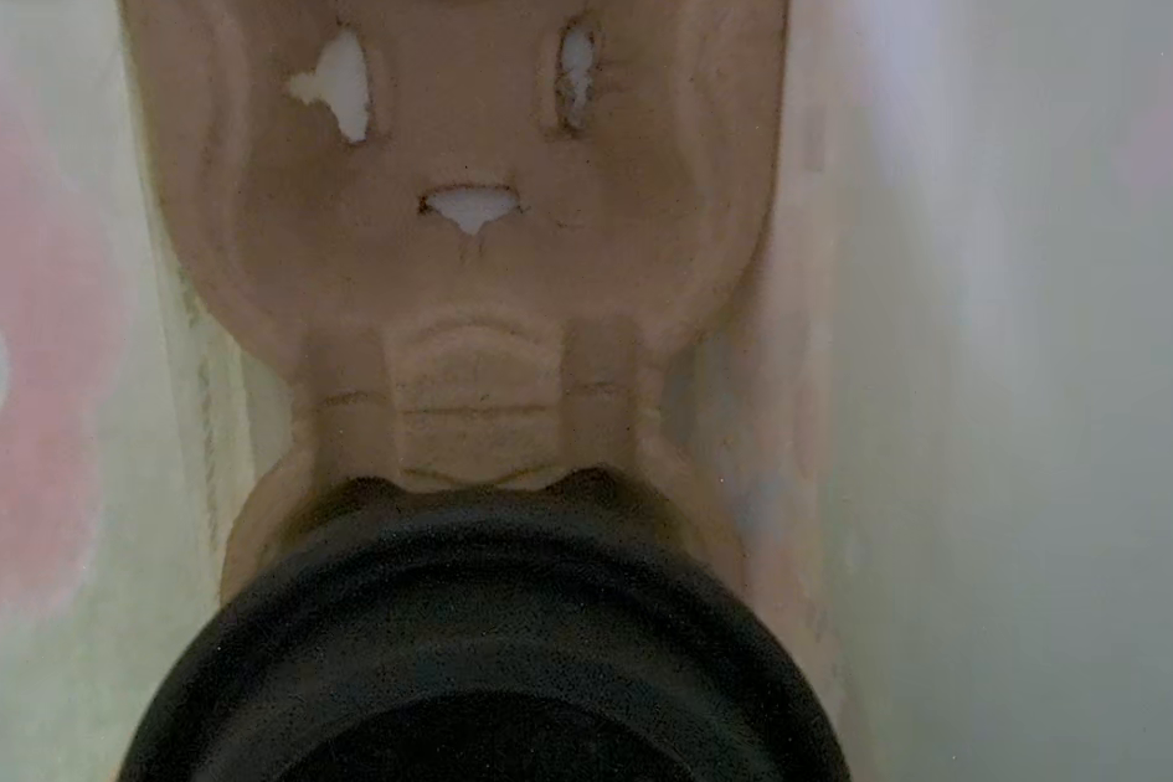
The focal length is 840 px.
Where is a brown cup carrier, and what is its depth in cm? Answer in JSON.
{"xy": [468, 246], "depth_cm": 17.8}
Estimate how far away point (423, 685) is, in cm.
7.3
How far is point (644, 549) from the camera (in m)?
0.083
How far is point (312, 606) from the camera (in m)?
0.082
